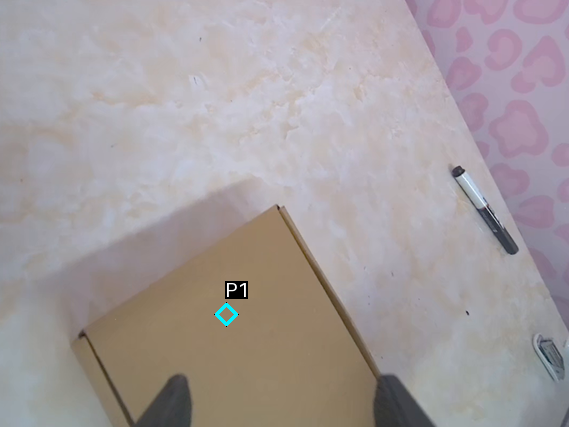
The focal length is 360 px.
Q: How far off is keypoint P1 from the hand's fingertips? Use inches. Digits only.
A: 5.2
